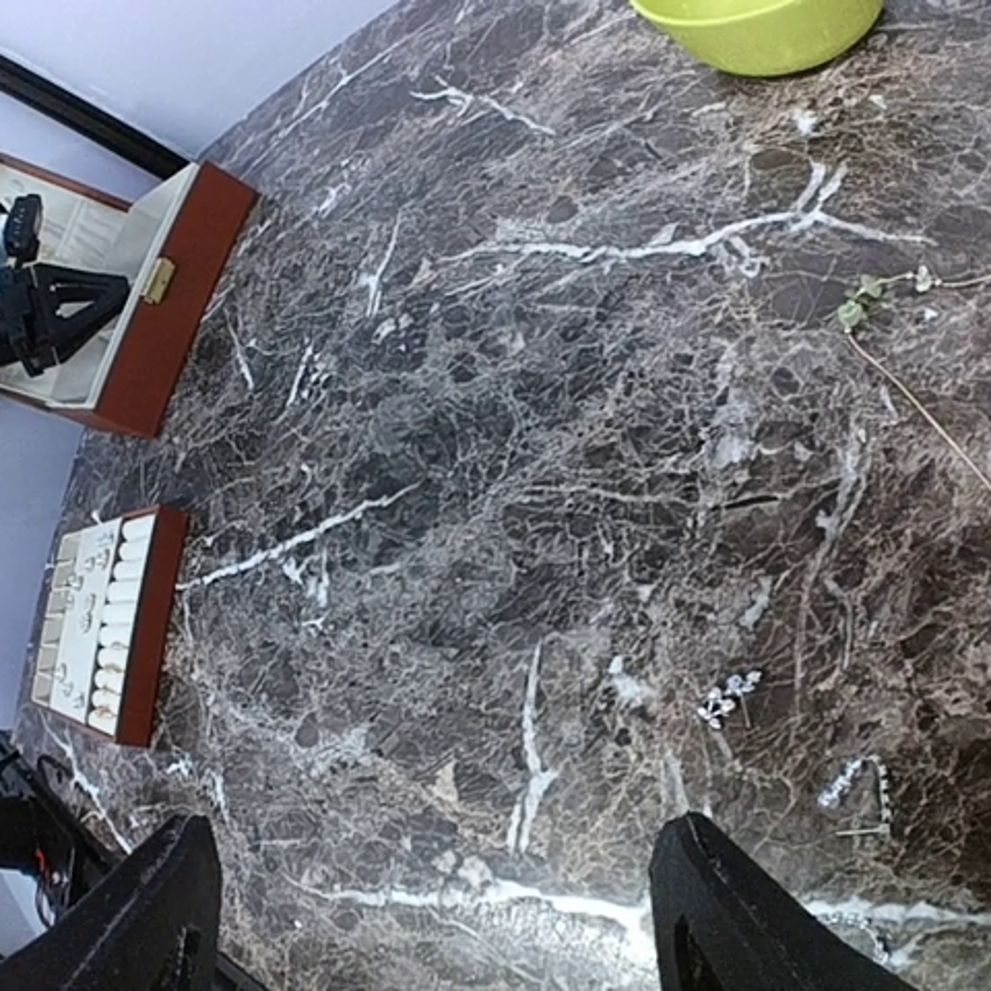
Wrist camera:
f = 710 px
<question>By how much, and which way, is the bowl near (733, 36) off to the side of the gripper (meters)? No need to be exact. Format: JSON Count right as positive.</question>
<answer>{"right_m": 0.11}</answer>
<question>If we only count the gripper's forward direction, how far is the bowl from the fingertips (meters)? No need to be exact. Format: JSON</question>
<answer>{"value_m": 0.19}</answer>
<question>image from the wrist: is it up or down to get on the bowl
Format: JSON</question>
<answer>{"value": "up"}</answer>
